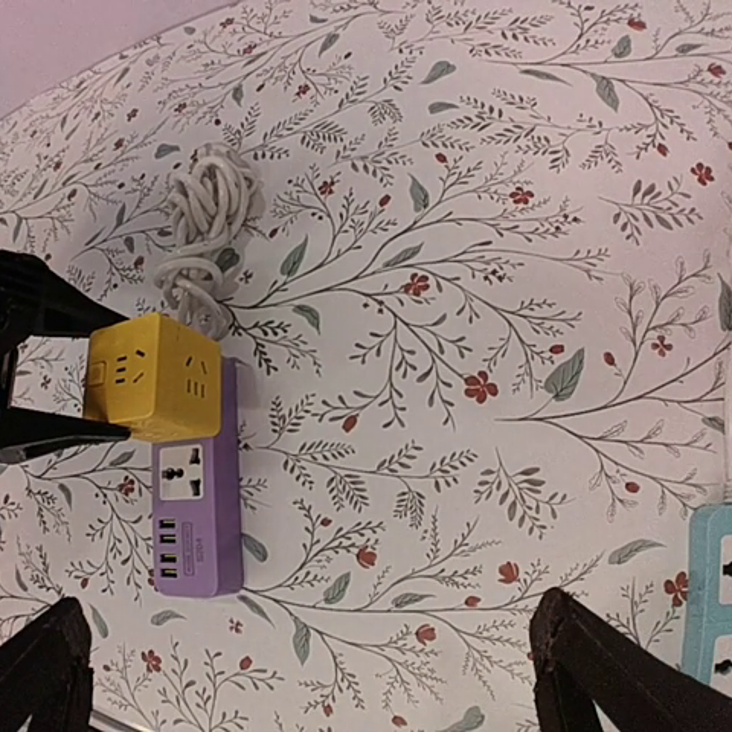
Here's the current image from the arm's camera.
Question: Looking across the image horizontally, which side of the strip are the gripper fingers on?
Answer: right

Question: The cube located at x=153, y=378 right of hand? Write 1 for yes and 0 for no.
Answer: 0

Question: On screen, must the strip move down or up to reach the cube located at x=153, y=378?
Answer: up

